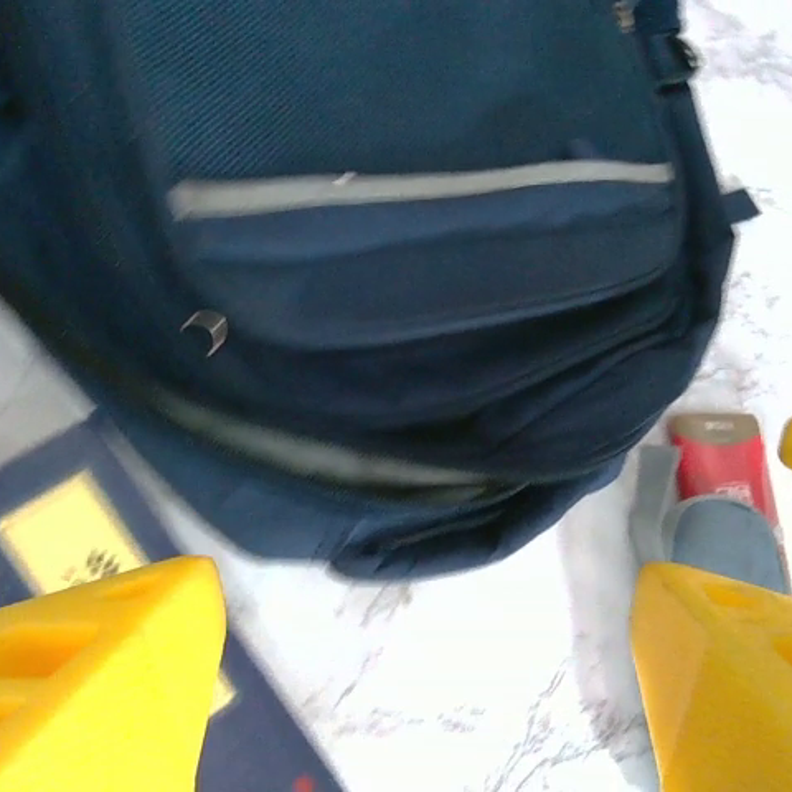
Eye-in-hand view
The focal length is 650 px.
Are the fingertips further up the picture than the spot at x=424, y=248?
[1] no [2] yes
[1]

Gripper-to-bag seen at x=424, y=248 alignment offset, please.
Left 0.3 cm; up 0.2 cm.

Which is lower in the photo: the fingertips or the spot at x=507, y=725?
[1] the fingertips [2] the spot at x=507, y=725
[2]

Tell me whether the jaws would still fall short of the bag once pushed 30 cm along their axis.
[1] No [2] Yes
[1]

